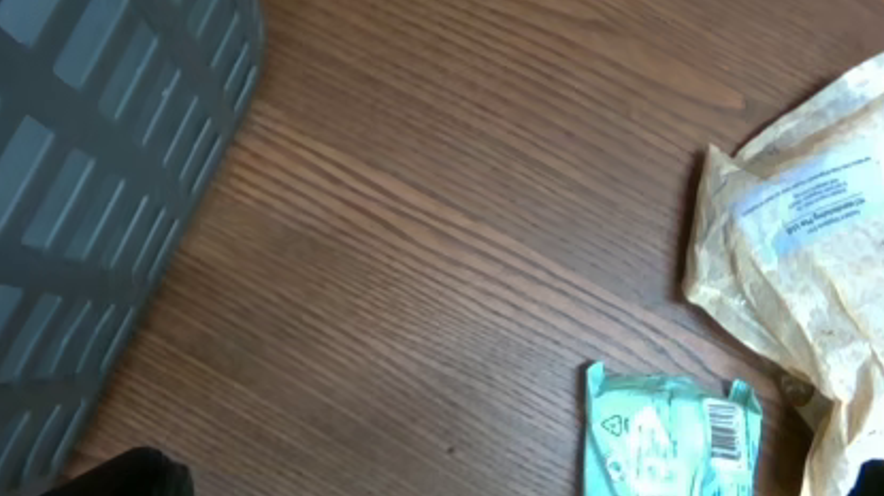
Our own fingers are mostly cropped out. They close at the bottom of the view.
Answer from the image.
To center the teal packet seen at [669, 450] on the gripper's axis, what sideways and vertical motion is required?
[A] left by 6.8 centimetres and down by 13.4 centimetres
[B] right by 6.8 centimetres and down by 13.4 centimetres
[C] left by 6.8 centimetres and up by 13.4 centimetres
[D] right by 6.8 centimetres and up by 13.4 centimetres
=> B
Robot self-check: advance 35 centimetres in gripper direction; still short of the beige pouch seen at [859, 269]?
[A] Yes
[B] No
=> B
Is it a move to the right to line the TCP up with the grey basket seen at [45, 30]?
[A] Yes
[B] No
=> B
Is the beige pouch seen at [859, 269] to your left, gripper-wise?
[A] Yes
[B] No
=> B
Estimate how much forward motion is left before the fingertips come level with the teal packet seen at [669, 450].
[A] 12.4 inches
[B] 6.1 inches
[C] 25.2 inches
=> B
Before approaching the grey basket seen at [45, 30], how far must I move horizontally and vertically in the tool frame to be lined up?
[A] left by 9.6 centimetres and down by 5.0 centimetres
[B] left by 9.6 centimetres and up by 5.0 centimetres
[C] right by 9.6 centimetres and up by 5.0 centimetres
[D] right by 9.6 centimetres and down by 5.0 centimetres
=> B
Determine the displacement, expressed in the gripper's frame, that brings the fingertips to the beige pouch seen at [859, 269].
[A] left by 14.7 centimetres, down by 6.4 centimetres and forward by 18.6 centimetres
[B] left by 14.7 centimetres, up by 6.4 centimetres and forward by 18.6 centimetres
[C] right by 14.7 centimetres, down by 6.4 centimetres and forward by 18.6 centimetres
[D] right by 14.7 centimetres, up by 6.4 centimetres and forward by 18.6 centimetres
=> C
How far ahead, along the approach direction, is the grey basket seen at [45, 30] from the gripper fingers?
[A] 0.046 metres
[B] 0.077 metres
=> B
